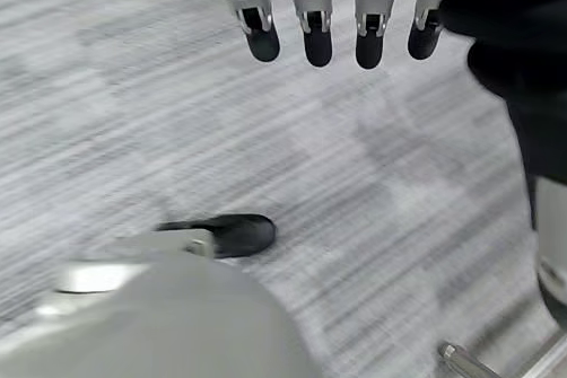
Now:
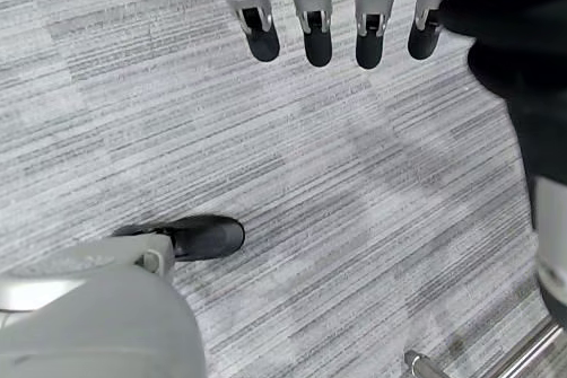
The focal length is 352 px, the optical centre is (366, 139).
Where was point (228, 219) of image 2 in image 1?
[259, 216]
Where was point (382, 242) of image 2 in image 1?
[410, 233]
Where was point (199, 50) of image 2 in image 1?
[222, 50]
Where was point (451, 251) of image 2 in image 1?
[480, 241]
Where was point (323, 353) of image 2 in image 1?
[357, 344]
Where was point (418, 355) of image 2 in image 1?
[452, 346]
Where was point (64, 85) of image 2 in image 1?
[97, 90]
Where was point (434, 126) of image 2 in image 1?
[457, 116]
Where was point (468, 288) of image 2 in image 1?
[497, 278]
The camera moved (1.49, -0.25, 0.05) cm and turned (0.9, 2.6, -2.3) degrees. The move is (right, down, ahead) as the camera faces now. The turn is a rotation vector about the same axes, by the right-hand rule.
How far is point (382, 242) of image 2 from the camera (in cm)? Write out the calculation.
Same point in image 1: (410, 233)
Lens distortion: small
With the camera's turn undone = (410, 233) rotated by (-0.9, -2.6, 2.3) degrees = (390, 240)
Disparity in x = 390 − 382 = 8 px, too small to triangulate
Estimated depth ≈ 65.7 cm
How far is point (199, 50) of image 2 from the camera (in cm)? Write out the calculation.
Same point in image 1: (222, 50)
Lens distortion: small
With the camera's turn undone = (222, 50) rotated by (-0.9, -2.6, 2.3) degrees = (207, 48)
Disparity in x = 207 − 199 = 8 px, too small to triangulate
Estimated depth ≈ 59.5 cm
